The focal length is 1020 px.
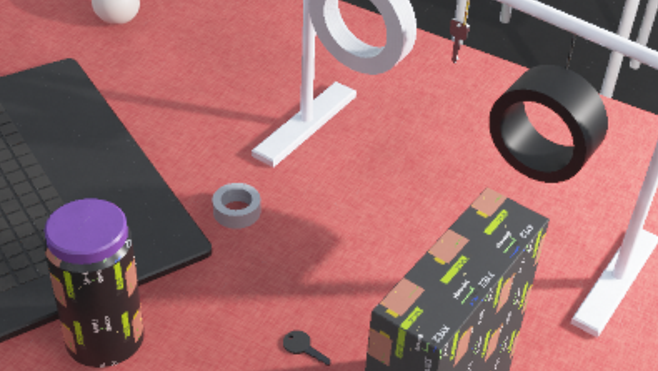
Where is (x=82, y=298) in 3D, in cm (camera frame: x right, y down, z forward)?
(-20.1, 9.3, 87.4)

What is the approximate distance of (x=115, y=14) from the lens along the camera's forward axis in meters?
1.29

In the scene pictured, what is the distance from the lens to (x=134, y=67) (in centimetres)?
126.2

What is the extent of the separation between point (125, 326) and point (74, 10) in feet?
1.85

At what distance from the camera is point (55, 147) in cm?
113.6

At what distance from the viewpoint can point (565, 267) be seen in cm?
105.2

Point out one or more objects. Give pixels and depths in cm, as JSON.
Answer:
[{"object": "ball", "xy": [115, 0], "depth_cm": 128.2}, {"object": "jar", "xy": [94, 281], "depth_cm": 86.1}, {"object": "key", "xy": [302, 345], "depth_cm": 96.6}]

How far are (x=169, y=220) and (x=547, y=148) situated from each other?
15.29 inches

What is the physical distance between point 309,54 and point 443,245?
1.339ft

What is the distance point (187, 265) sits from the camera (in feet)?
3.39

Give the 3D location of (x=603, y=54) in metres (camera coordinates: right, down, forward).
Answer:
(0.742, -0.357, 2.701)

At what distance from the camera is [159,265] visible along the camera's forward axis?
1.02 meters

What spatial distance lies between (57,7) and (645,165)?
760 millimetres

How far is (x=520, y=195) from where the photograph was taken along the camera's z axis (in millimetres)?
1127

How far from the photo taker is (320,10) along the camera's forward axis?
1.04 metres
